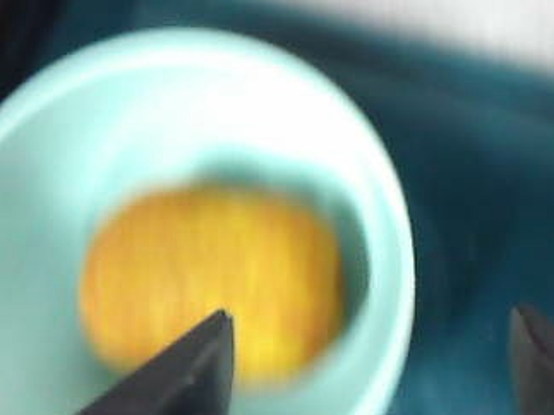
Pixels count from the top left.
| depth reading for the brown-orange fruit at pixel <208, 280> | 19.6 cm |
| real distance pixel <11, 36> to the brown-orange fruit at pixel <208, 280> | 12.9 cm |
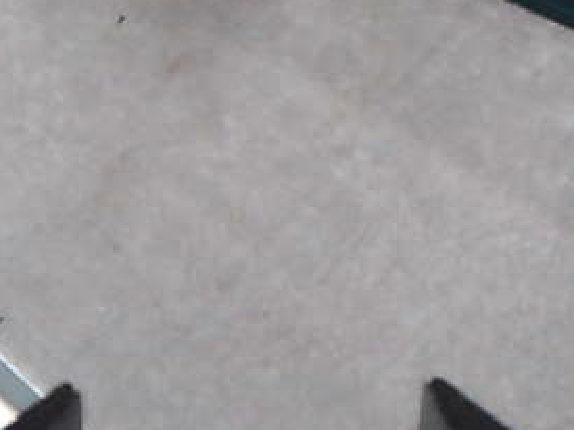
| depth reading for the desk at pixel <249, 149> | 40.3 cm |
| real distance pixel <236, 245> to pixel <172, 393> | 6.5 cm |
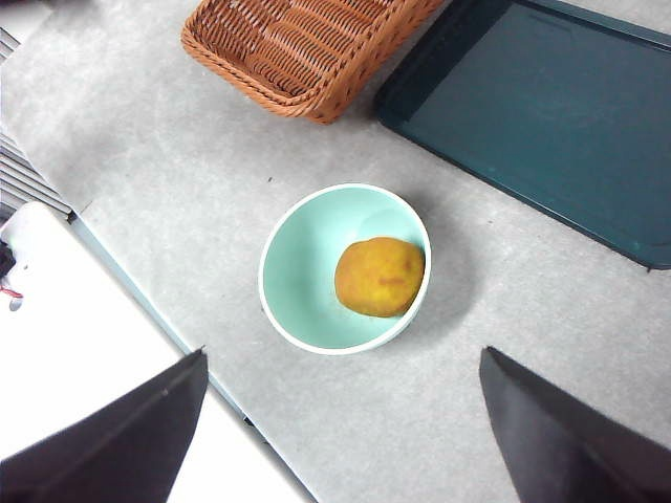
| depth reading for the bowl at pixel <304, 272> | 35.5 cm |
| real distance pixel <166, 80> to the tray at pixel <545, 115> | 39.4 cm |
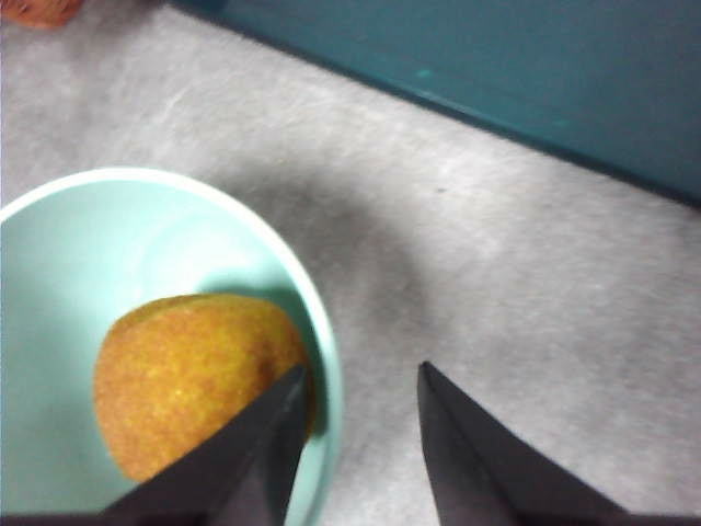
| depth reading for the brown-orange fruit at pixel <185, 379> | 11.2 cm |
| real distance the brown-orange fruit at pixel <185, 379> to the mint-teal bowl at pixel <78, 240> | 6.1 cm |
